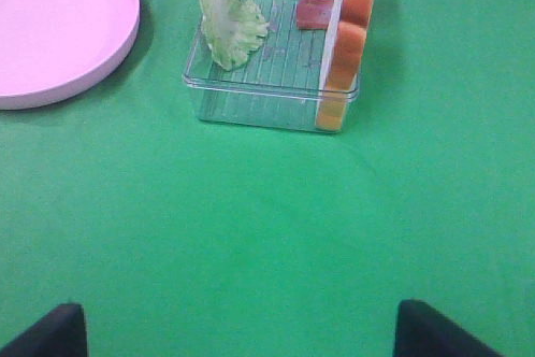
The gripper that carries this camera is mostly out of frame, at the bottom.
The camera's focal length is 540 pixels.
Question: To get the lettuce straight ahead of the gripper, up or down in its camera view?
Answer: up

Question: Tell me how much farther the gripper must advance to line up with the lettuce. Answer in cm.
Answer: 40.4 centimetres

